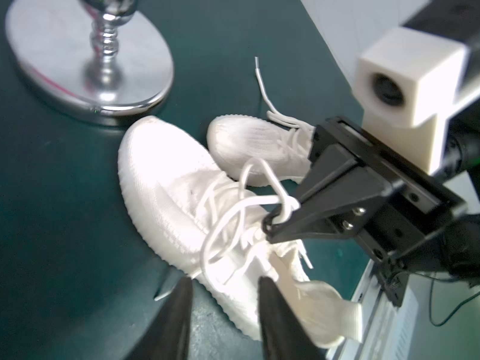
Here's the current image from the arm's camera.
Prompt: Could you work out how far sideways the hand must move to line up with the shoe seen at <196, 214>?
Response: My estimate is 26 millimetres to the left.

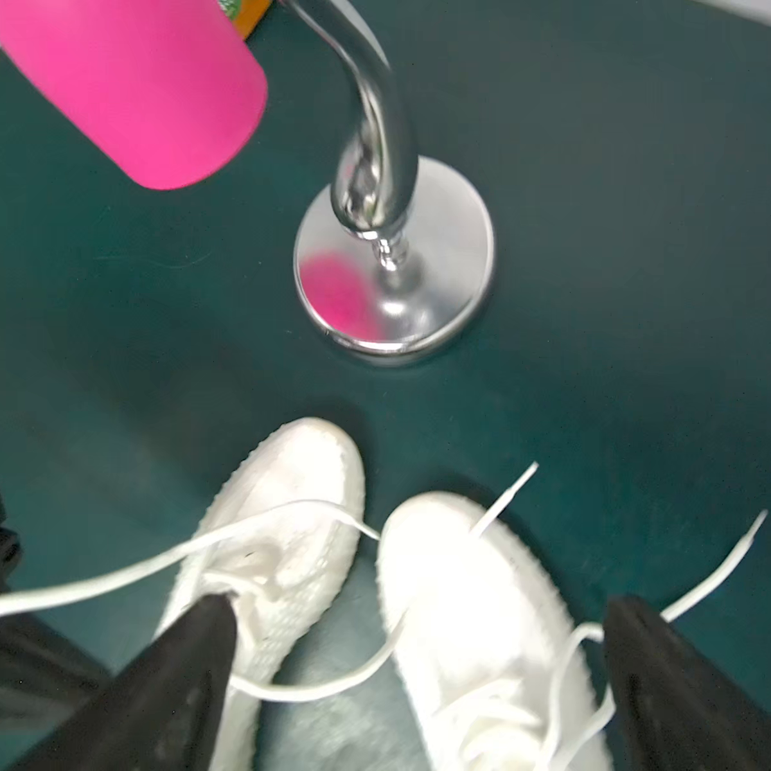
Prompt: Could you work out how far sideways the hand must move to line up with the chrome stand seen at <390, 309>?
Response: My estimate is 12 millimetres to the left.

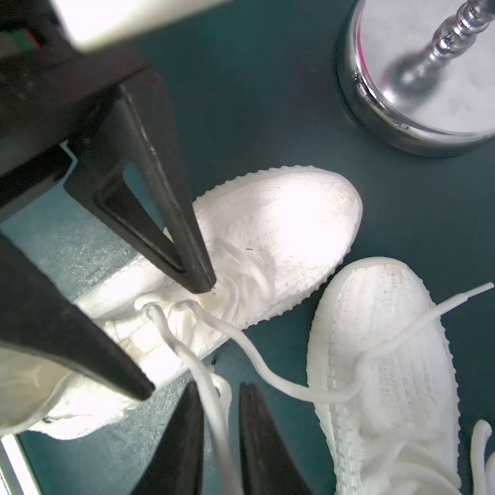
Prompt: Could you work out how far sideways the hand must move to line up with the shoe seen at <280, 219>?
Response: My estimate is 42 millimetres to the right.

